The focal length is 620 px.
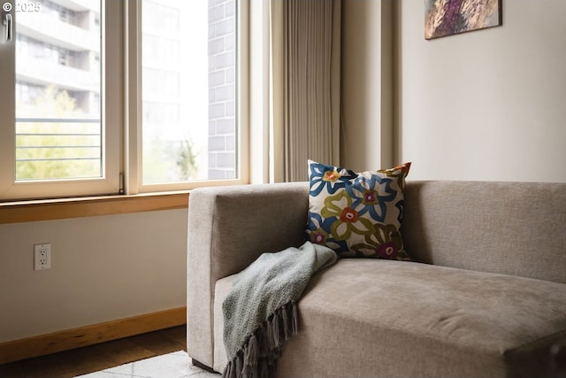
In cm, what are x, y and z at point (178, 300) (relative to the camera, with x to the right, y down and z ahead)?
(-54, 57, 318)

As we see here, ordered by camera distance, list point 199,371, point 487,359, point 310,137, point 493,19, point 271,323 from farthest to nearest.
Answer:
1. point 310,137
2. point 493,19
3. point 199,371
4. point 271,323
5. point 487,359

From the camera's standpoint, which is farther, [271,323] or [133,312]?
[133,312]

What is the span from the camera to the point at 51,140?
2783mm

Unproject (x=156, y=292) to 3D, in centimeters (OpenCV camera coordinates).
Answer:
(-63, 51, 309)

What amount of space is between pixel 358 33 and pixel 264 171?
971mm

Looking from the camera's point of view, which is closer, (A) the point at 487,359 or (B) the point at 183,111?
(A) the point at 487,359

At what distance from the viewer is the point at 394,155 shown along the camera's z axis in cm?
353

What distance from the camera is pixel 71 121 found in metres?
2.84

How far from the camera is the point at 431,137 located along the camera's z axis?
3.31 m

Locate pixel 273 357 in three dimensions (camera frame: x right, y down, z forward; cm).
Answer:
(-3, 55, 202)

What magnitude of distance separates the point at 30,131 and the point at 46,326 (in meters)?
0.85

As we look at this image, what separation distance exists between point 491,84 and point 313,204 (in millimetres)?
1161

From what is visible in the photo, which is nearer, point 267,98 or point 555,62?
point 555,62

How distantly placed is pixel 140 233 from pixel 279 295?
1.21 metres

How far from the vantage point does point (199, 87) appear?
3.38 meters

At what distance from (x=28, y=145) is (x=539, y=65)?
7.58ft

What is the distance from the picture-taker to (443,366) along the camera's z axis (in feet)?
5.15

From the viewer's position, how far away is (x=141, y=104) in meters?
3.06

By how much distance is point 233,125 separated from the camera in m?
3.52

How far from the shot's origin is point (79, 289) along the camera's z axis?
2.81m

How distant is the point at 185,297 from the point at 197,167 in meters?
0.69

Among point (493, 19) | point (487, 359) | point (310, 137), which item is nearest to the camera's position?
point (487, 359)
